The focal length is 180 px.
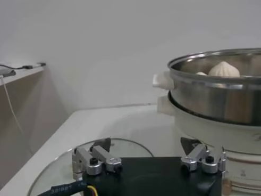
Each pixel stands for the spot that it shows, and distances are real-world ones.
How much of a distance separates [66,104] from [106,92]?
19.1 centimetres

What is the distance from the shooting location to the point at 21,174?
44.4 cm

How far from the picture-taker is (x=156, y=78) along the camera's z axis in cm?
37.2

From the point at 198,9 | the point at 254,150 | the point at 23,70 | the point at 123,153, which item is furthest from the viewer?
the point at 23,70

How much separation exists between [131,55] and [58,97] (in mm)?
374

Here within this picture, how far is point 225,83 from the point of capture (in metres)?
0.244

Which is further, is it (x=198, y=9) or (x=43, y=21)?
(x=43, y=21)

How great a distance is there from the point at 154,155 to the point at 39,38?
0.625 metres

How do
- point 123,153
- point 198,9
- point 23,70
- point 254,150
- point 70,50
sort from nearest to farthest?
point 254,150
point 123,153
point 198,9
point 23,70
point 70,50

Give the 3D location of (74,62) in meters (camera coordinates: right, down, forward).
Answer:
(-0.228, -0.145, 0.719)

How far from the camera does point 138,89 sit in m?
0.728

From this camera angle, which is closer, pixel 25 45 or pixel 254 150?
pixel 254 150

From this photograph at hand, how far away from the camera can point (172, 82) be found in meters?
0.346

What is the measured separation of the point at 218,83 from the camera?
250 millimetres

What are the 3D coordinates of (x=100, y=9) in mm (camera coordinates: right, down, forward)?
(-107, -319, 636)

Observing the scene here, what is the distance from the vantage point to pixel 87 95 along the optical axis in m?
0.763

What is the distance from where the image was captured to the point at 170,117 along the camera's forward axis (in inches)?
24.13

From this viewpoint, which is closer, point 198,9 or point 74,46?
point 198,9

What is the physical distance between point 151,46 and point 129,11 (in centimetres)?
14.8

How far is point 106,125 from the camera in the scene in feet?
2.024

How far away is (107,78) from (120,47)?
0.140m

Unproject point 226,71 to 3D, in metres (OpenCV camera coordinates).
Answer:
(0.232, -0.064, 0.412)

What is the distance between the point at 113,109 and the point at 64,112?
23.4 centimetres
